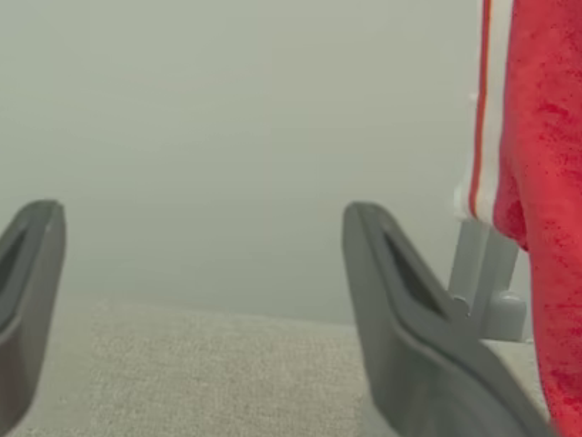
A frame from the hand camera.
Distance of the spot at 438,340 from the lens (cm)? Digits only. 8.4
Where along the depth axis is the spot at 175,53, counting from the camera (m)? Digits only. 0.681
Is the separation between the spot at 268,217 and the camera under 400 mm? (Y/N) N
